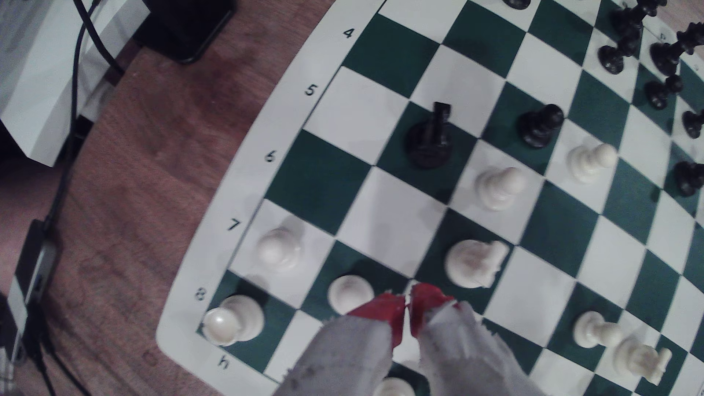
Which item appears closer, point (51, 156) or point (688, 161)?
point (688, 161)

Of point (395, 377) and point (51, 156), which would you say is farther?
point (51, 156)

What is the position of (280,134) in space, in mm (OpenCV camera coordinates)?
(-41, -34, 206)

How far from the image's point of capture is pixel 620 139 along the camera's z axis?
0.214 m

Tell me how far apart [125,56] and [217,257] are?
6.45 inches

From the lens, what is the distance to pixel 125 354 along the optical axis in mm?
190

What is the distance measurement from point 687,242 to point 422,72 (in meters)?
0.190

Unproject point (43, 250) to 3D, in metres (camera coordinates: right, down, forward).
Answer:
(-0.178, 0.024, 0.181)

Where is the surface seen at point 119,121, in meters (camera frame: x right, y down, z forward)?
(-0.135, -0.046, 0.205)

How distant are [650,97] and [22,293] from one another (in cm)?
39.1

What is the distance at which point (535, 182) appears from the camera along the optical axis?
0.208 meters

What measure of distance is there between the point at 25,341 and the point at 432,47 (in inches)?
11.07

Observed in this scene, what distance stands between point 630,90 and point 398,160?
0.151 m

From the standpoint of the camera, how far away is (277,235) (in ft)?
0.638

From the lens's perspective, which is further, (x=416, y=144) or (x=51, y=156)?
(x=51, y=156)

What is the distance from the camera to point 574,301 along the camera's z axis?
20.1 centimetres

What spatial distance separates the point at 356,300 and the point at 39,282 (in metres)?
0.180

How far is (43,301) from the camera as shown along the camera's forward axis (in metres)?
0.191

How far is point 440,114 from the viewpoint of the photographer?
0.171m

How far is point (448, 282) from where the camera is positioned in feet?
0.657

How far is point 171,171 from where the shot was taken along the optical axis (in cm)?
20.3
